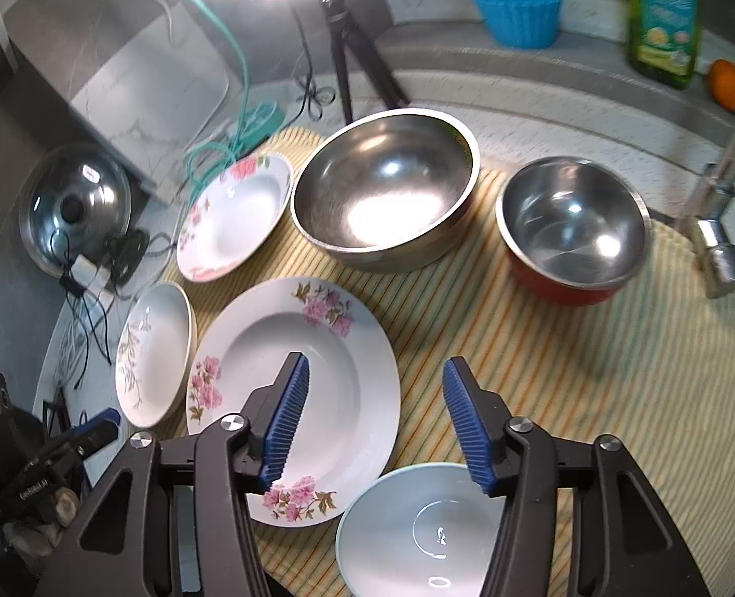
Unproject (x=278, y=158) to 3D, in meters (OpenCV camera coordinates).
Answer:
(-0.104, -0.162, 0.339)

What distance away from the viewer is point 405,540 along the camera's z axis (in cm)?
16.9

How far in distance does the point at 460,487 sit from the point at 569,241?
0.185m

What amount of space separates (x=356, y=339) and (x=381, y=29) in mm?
468

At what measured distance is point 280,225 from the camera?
1.092 ft

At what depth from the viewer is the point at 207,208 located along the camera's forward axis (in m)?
0.376

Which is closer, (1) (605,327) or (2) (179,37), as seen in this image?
(1) (605,327)

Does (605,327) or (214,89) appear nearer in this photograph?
(605,327)

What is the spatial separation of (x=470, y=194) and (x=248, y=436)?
0.177 meters

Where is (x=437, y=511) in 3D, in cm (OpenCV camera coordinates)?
(4.3, 13.5, 16.8)

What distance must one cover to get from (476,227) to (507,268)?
4.6 centimetres

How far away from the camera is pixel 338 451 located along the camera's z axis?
206mm

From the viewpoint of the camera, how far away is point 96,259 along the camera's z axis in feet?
1.720

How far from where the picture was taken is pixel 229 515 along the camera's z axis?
0.153ft

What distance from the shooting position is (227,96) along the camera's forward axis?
54.6 cm

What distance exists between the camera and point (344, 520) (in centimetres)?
14.9

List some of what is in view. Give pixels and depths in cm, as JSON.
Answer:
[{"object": "large steel bowl", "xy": [386, 202], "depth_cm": 26.2}, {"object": "pale bowl", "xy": [422, 539], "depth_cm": 16.9}, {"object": "red-sided steel bowl", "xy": [573, 228], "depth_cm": 20.0}, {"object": "striped cloth", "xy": [552, 368], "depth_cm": 18.8}]

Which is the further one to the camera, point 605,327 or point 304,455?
point 304,455
